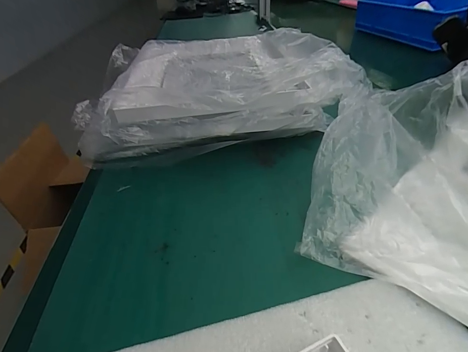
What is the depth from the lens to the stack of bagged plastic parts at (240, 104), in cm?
45.8
